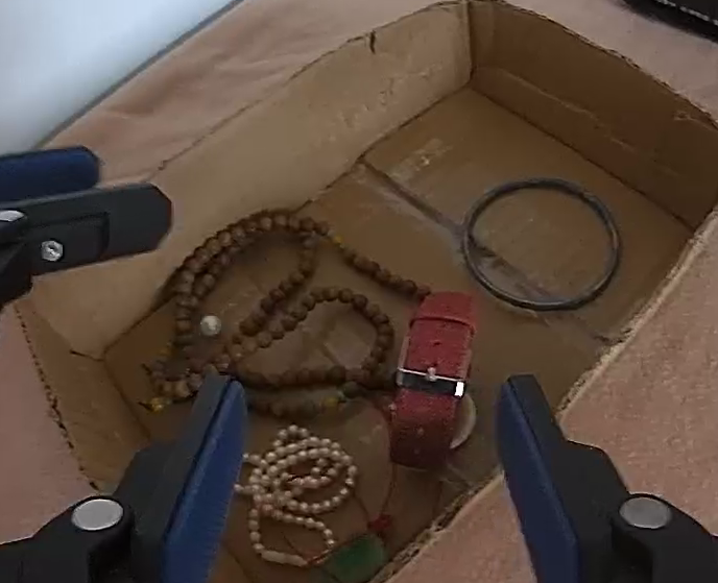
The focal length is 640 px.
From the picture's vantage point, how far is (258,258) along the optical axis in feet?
0.966

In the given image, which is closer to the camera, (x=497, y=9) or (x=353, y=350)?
(x=353, y=350)

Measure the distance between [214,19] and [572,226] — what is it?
0.314m

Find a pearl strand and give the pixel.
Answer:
(296, 487)

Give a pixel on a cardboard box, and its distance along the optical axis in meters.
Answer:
(708, 159), 0.238 meters

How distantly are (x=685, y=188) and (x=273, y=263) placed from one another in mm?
191

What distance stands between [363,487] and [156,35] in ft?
1.145

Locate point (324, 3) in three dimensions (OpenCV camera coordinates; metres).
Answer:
(-0.025, -0.202, 0.420)

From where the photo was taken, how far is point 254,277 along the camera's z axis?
28.9 centimetres

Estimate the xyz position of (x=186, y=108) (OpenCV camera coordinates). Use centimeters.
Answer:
(-10.7, -11.0, 37.4)

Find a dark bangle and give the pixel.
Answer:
(540,244)

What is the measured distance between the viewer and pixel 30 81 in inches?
14.37

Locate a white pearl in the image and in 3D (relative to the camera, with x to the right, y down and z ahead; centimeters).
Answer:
(210, 326), at (-6.3, 1.6, 26.9)

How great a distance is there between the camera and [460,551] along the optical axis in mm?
216

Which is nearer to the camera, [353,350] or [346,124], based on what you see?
[353,350]

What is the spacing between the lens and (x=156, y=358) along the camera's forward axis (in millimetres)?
268

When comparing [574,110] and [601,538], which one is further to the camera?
[574,110]

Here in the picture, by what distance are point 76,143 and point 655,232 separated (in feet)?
1.100

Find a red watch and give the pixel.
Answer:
[436,367]

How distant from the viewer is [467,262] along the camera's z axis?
275 millimetres

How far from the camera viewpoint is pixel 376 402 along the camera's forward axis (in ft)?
0.812

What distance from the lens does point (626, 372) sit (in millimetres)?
243
